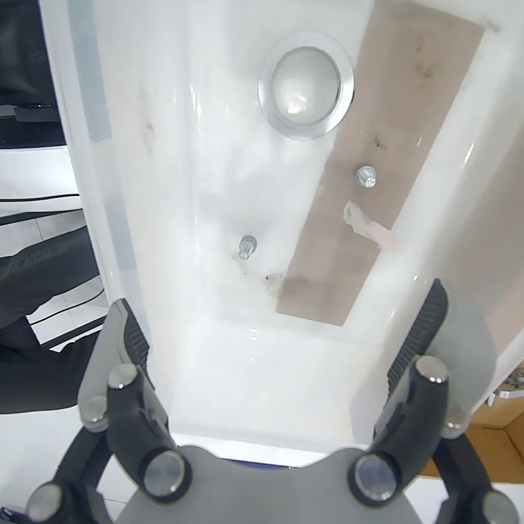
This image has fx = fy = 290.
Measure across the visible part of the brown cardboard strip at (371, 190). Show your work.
True span ≈ 21.4 cm
Opposite edges: (327, 323), (432, 8)
Apparent span = √((432 − 327)² + (323 − 8)²) = 332 px
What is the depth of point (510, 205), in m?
0.17
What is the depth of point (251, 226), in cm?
20.9
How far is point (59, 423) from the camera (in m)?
1.88
